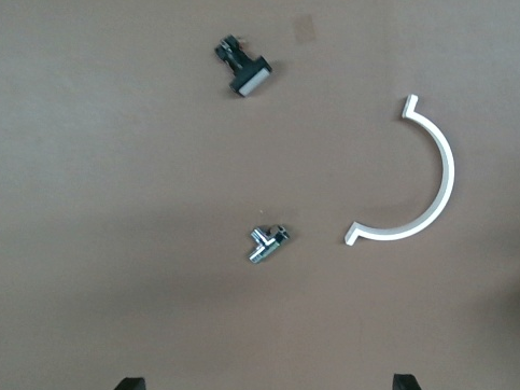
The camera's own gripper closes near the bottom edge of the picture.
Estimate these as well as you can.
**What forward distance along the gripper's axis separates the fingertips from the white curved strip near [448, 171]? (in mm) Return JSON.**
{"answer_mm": 345}

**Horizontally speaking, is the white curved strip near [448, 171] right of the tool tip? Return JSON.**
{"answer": true}

